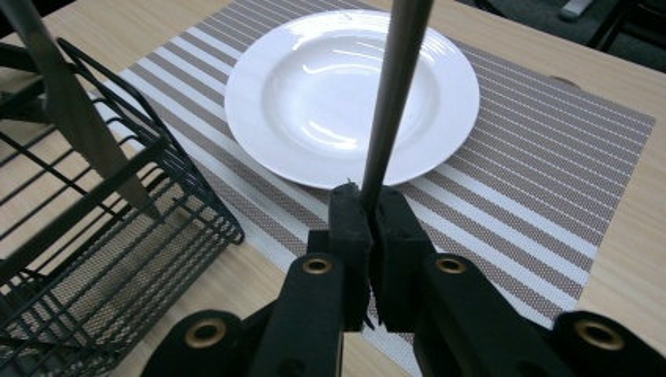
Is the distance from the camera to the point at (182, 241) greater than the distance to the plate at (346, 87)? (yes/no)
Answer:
no
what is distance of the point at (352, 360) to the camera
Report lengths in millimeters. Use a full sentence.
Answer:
The range from the camera to the point at (352, 360) is 211 mm.
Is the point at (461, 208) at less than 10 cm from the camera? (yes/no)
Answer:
no
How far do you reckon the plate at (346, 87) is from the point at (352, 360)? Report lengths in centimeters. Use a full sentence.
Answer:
A string stretched from the plate at (346, 87) to the point at (352, 360) would measure 23.2 cm.
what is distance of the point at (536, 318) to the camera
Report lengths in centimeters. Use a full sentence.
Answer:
From the viewpoint of this photo, the point at (536, 318) is 21.8 cm away.
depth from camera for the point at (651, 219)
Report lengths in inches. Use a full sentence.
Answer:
The z-distance from the camera to the point at (651, 219) is 9.8 in.
